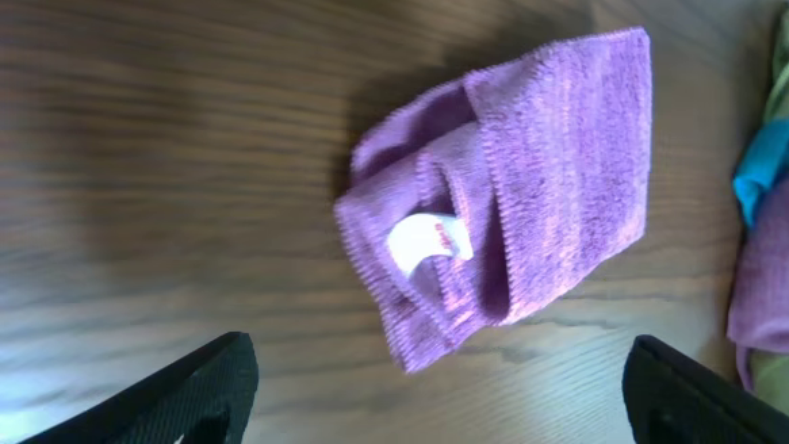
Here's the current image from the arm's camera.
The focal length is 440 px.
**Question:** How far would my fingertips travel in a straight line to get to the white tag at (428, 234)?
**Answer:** 7.9 centimeters

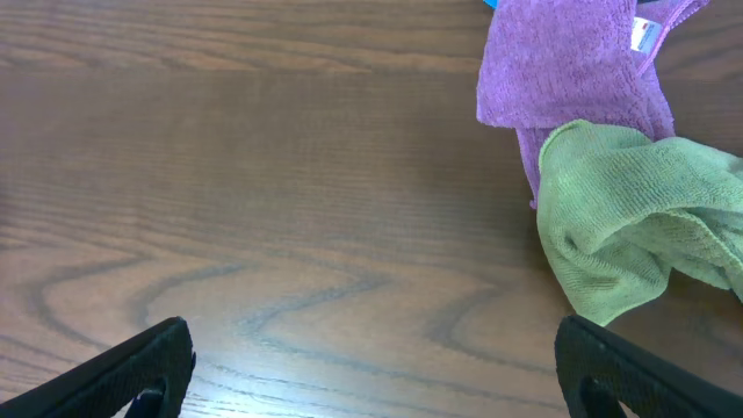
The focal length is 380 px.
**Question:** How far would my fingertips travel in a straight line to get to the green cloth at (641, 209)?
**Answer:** 17.1 centimeters

